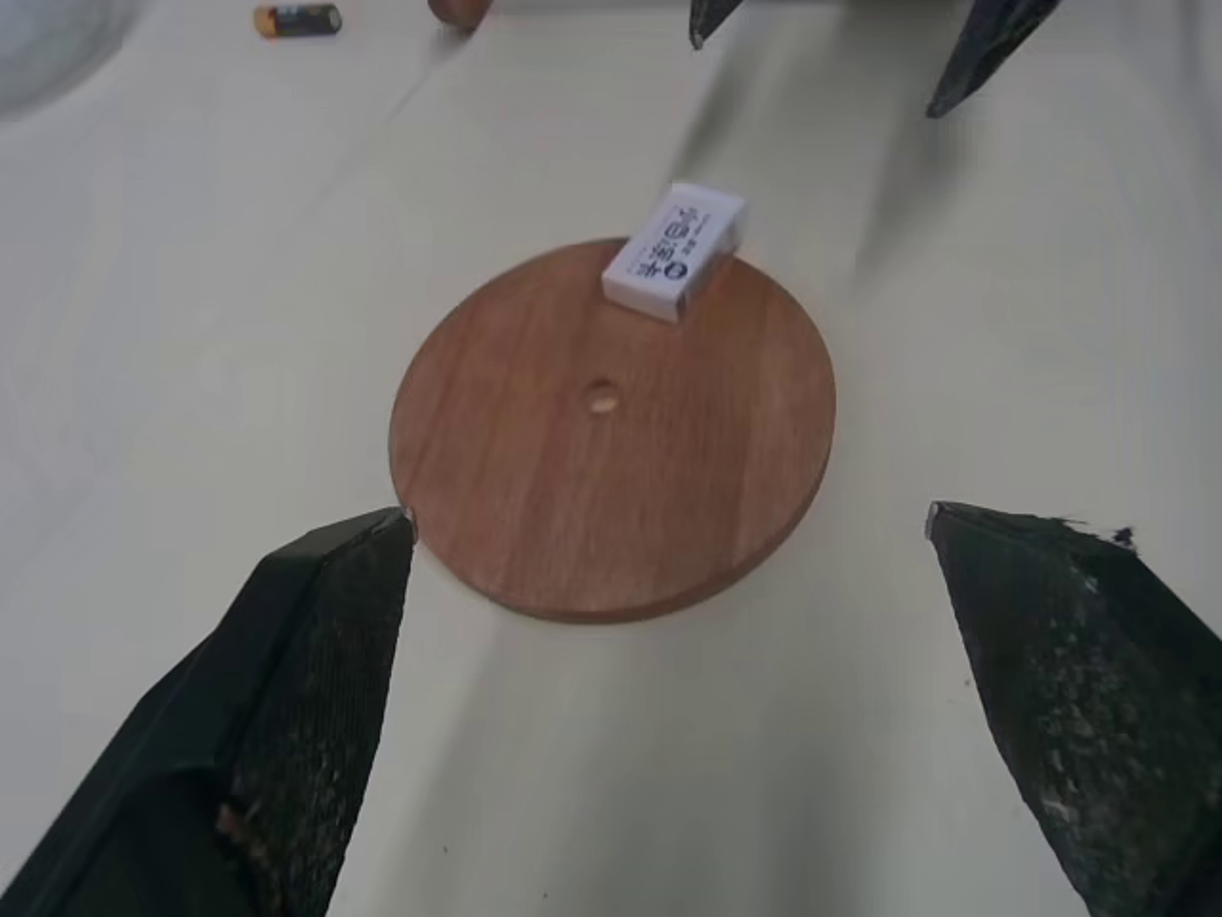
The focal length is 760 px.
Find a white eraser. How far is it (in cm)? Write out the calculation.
Position in the image: (694, 228)
Edges: (645, 224), (710, 276)
Size in pixels = sqrt((710 - 645)^2 + (276 - 224)^2) = 83 px
Physical size: about 2.9 cm
Distance from the camera = focal length * physical size / size in pixels = 760 * 2.9 / 83 = 26.6 cm
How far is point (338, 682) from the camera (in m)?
0.075
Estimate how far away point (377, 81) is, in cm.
37.7
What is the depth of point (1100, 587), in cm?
6.9
